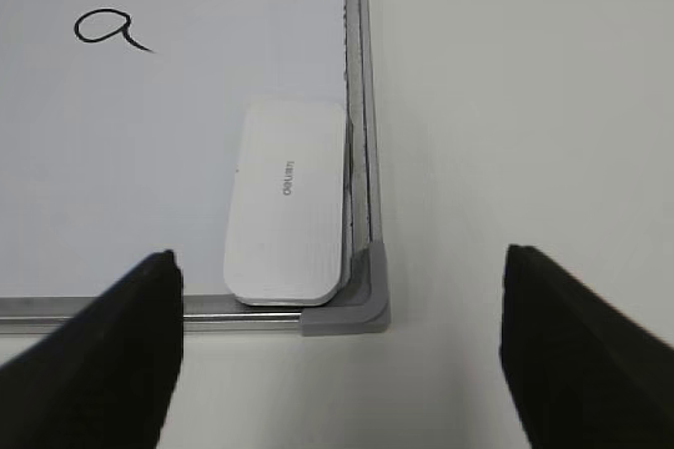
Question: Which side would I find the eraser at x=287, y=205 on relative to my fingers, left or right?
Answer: The eraser at x=287, y=205? left.

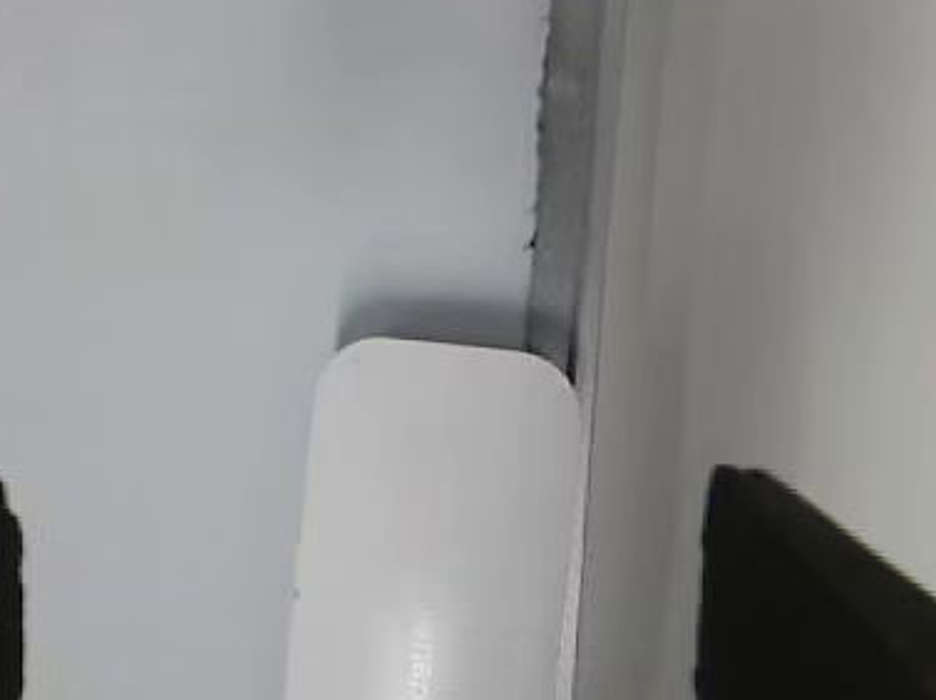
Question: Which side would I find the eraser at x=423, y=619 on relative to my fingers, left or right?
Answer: The eraser at x=423, y=619? right.

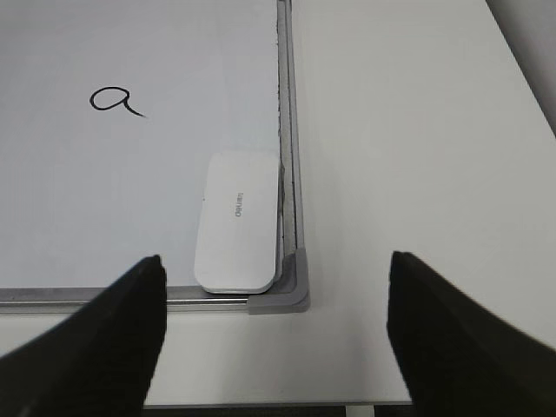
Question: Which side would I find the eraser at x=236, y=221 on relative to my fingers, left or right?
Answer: The eraser at x=236, y=221? left.

